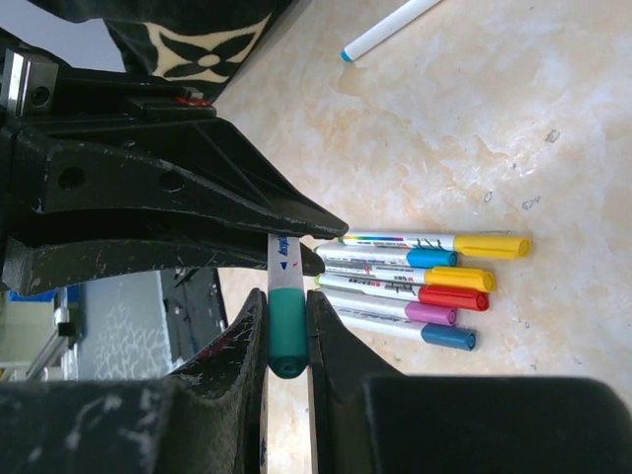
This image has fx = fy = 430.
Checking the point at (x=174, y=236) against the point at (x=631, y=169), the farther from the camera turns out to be the point at (x=631, y=169).
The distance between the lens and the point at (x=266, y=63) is 18.1 in.
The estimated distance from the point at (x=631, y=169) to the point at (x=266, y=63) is 14.1 in.
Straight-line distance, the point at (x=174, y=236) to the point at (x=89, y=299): 28.2 in.
